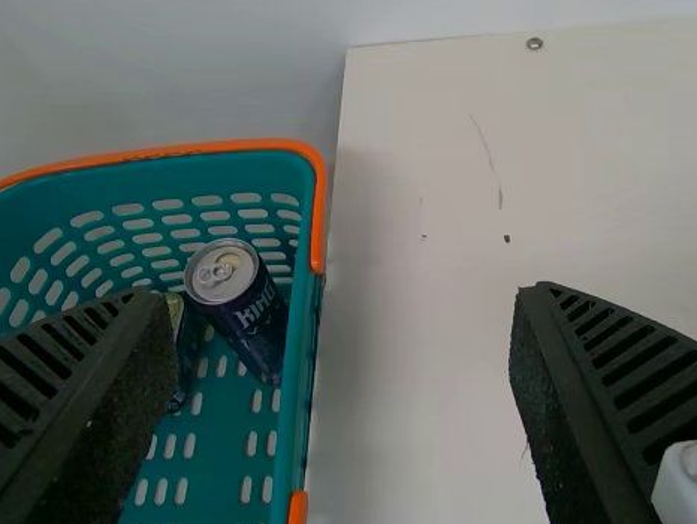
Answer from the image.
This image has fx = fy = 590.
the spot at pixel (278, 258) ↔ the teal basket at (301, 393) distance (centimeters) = 21.8
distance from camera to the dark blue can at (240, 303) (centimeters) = 40.7
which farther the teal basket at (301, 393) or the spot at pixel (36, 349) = teal basket at (301, 393)
